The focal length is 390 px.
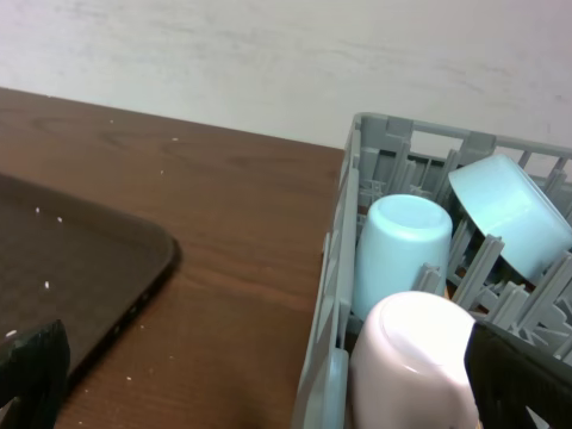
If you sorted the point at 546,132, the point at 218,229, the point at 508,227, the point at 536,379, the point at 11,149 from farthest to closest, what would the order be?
1. the point at 546,132
2. the point at 11,149
3. the point at 218,229
4. the point at 508,227
5. the point at 536,379

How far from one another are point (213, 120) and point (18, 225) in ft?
1.11

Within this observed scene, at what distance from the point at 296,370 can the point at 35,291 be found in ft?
0.70

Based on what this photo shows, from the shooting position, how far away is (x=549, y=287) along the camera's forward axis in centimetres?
29.3

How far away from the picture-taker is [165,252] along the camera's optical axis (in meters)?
0.36

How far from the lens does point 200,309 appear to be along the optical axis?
0.31m

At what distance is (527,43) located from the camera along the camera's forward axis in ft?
1.65

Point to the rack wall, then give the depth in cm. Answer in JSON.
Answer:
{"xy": [337, 286], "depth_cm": 20.7}

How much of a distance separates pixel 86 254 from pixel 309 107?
38.3 centimetres

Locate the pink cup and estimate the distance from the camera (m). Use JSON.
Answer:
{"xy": [417, 356], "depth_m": 0.173}

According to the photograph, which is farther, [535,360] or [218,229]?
[218,229]

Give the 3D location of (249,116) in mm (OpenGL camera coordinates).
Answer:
(-58, 155, -609)

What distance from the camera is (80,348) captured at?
0.27m

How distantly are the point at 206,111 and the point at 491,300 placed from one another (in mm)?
476

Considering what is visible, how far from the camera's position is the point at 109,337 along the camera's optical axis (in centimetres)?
27.8

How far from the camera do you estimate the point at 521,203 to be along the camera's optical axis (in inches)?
12.16

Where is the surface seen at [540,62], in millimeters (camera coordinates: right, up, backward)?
(331, 198, -511)

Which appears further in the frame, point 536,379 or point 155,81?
point 155,81

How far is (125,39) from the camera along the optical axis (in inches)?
22.61
